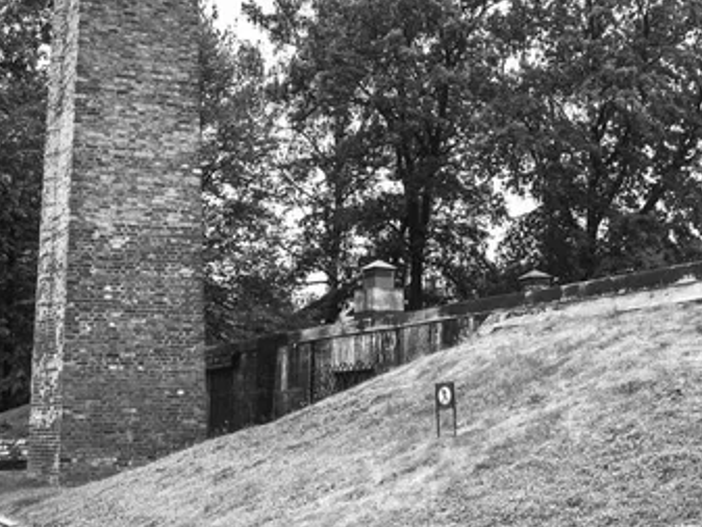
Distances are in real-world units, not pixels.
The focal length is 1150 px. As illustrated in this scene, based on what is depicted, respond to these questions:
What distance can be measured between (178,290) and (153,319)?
602 millimetres

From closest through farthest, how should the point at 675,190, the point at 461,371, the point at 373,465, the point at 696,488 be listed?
the point at 696,488 < the point at 373,465 < the point at 461,371 < the point at 675,190

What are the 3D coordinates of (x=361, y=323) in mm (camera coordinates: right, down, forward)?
(165, 928, 17778)

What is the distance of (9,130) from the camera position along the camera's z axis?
1272 inches

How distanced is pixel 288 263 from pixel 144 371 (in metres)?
16.6

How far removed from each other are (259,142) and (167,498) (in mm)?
21144

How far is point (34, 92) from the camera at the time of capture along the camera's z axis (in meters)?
33.7

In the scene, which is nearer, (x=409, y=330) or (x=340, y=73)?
(x=409, y=330)

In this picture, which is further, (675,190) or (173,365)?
(675,190)

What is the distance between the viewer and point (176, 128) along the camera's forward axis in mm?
18618

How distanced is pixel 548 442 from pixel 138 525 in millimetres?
4926

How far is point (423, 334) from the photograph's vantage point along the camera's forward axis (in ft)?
53.9

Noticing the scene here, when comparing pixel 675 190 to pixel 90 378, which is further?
pixel 675 190

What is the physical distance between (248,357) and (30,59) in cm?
1249

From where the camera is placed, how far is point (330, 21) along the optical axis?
31584 mm

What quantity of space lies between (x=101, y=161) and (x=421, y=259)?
51.8 feet

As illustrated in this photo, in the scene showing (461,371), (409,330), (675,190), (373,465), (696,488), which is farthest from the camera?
(675,190)

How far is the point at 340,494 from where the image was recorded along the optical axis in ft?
35.3

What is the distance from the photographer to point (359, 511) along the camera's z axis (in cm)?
993

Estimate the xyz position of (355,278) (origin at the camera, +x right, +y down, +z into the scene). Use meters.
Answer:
(0.12, 0.41, 32.49)

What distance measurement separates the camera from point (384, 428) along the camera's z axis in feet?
41.9

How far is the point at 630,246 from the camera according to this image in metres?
28.3

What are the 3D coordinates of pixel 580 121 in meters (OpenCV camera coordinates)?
(6.00, -3.71, 29.76)
